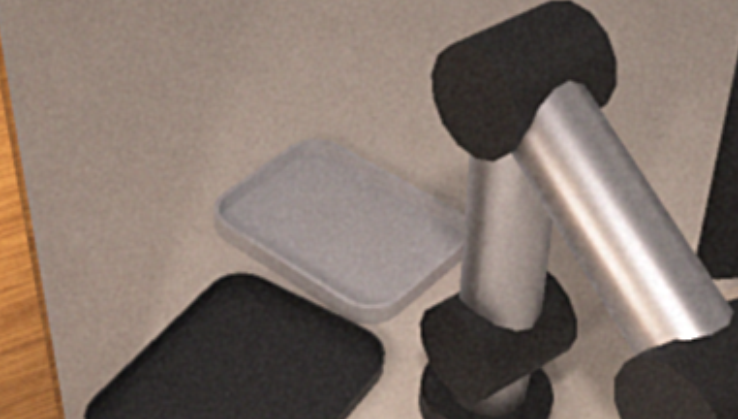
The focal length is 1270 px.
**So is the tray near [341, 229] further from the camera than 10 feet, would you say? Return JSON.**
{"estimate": false}

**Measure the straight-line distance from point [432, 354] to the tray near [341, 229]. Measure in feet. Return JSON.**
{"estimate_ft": 1.0}

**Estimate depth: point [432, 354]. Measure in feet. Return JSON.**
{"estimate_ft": 4.3}

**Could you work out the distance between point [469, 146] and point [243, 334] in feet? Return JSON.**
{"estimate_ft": 1.4}

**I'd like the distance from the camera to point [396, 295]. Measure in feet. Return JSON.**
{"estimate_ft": 4.8}

